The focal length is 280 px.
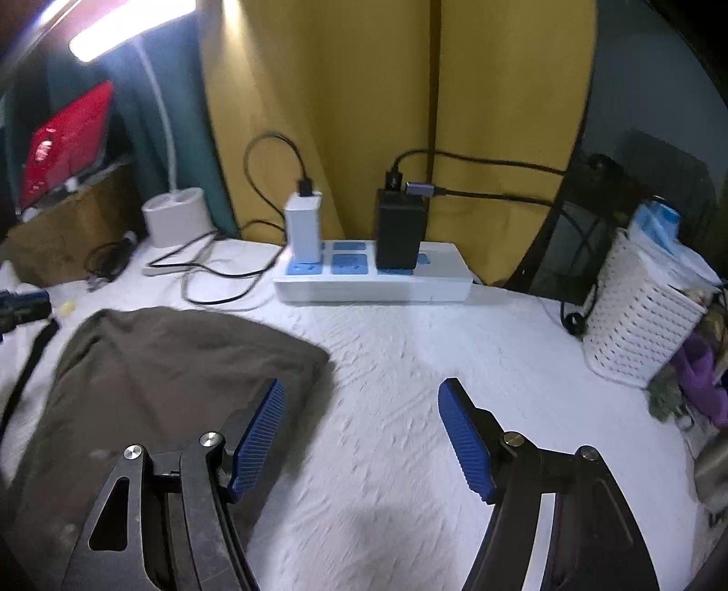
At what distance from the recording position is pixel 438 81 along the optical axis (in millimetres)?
176

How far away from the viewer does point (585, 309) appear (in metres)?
0.23

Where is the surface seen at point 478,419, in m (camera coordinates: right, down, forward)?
(0.040, 0.037, 0.084)

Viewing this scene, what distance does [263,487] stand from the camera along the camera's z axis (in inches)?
5.35

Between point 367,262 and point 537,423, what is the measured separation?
20.3 centimetres

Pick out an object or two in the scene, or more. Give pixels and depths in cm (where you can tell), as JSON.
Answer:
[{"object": "white basket", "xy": [646, 309]}, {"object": "white power strip", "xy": [373, 277], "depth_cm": 24.5}]

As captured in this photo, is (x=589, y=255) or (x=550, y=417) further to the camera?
(x=589, y=255)

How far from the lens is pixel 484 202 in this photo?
0.22m

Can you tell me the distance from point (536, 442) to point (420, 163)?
0.843ft

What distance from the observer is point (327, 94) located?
0.604ft

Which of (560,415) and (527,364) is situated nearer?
(560,415)

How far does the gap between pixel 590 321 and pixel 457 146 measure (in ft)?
0.69

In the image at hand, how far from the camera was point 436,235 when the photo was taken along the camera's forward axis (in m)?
0.29

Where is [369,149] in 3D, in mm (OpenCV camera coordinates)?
(7, -148, 225)

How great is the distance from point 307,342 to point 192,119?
276 millimetres

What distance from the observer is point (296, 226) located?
230 mm

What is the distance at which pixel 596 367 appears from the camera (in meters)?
0.19

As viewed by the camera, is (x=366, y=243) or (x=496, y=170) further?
(x=366, y=243)
